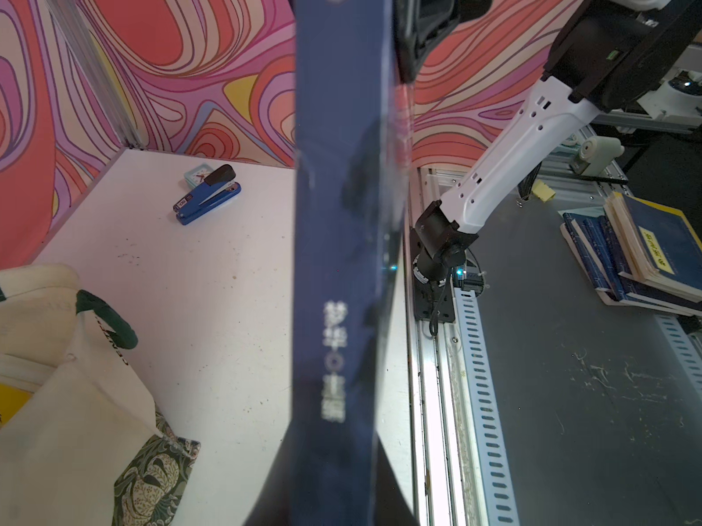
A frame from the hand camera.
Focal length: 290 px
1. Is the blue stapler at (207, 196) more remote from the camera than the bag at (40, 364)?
yes
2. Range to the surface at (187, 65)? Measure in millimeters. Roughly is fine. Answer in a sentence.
The distance between the lens and the surface at (187, 65) is 604 mm.
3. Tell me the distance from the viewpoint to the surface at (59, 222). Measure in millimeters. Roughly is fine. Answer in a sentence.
The surface at (59, 222) is at a depth of 572 mm.
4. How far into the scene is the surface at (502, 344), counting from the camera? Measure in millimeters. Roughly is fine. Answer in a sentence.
From the viewpoint of this photo, the surface at (502, 344) is 527 mm away.
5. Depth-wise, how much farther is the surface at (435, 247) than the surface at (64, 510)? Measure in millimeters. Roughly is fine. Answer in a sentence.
Behind the surface at (64, 510), at a greater camera distance, sits the surface at (435, 247), by 268 mm.
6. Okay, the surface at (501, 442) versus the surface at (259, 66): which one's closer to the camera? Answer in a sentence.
In this photo, of the surface at (501, 442) and the surface at (259, 66), the one closer to the camera is the surface at (501, 442).
